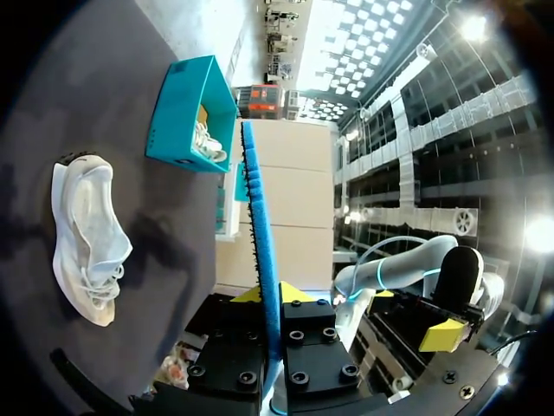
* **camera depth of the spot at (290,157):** 2.5m
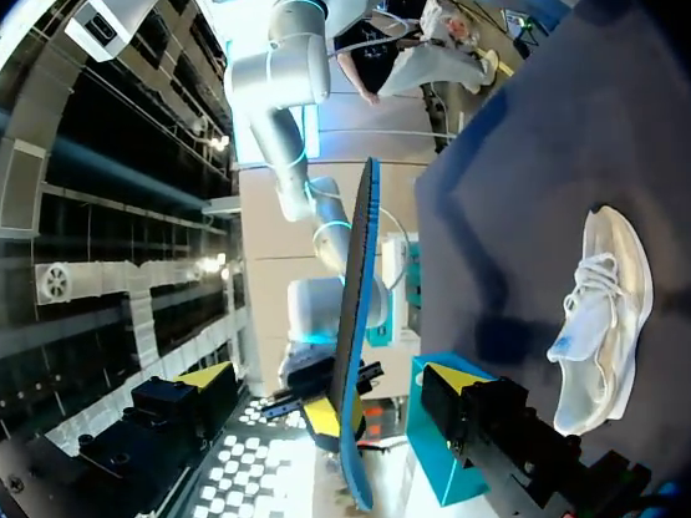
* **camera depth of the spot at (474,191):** 0.6m
